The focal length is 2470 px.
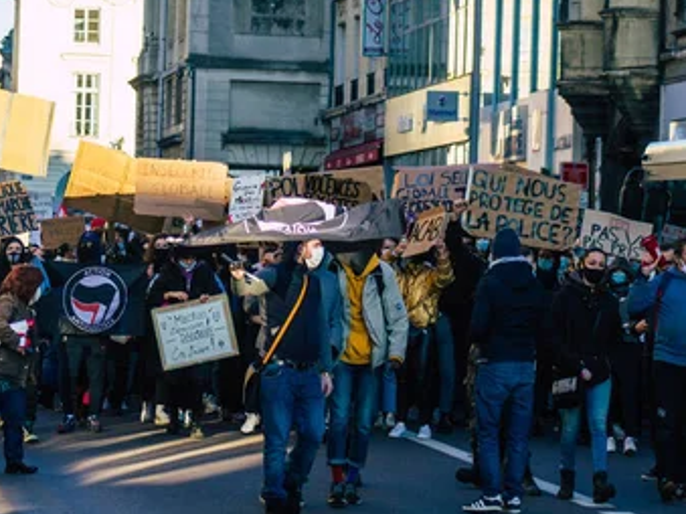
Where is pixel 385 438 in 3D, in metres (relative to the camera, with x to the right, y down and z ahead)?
(0.38, 1.60, 21.86)

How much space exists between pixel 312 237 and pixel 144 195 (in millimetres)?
16464

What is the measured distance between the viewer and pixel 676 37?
38154mm

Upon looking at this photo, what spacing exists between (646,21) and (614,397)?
17650mm

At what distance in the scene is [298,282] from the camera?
15.3 metres

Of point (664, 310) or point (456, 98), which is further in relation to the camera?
point (456, 98)

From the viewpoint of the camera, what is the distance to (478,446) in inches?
617

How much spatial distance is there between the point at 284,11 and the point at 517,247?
6391 cm

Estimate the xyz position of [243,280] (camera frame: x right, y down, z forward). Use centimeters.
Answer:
(-62, 14, 1540)

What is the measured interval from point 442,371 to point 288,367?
7.82 metres

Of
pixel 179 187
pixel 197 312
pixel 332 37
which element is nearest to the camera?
pixel 197 312

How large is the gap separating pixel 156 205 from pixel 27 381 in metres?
13.8

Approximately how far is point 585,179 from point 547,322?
21611 millimetres

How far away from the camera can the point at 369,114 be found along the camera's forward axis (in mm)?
62762

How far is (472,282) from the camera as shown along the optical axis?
23606 millimetres

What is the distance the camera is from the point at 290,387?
49.6 feet

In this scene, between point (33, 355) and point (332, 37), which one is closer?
point (33, 355)

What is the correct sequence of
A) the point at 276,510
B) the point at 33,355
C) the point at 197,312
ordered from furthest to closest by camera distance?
the point at 197,312
the point at 33,355
the point at 276,510

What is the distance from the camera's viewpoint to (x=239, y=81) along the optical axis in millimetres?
79403

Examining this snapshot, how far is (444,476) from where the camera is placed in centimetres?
1819

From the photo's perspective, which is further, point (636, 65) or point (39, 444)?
point (636, 65)

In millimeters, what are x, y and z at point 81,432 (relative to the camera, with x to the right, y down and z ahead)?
(-2361, 1583, 22381)

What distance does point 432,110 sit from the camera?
159 ft
